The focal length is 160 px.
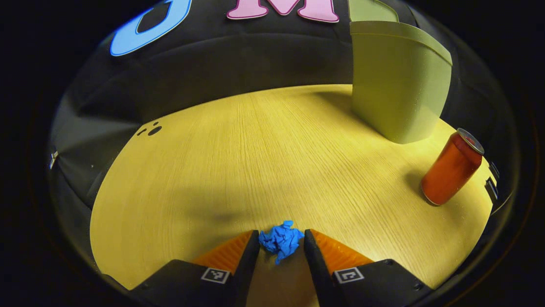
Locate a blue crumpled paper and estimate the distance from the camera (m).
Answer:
(282, 240), 0.123 m

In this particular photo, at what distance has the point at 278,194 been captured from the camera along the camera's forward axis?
0.188 meters

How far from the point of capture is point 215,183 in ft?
0.692

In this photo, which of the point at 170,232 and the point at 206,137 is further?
the point at 206,137

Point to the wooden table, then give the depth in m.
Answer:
(258, 155), 0.251 m

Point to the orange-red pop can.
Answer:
(451, 167)

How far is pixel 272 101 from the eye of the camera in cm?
43.1

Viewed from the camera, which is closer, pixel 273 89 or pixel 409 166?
pixel 409 166

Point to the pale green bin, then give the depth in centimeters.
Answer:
(400, 91), 18.4 centimeters

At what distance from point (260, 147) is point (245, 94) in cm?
33.6

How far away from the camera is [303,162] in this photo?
0.229m

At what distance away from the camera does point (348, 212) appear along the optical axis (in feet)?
0.509

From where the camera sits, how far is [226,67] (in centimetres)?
40.3

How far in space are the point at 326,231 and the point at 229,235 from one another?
0.353 feet

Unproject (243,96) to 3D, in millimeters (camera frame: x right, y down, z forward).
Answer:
(-99, -221, 494)

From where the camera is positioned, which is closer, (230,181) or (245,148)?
(230,181)

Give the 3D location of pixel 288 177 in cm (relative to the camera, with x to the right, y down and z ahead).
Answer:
(2.1, 3.7, 20.9)

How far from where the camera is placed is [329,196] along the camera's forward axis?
17.8 centimetres

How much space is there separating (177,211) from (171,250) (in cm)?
6.5

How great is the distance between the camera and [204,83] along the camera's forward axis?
0.426m

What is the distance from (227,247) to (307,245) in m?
0.069
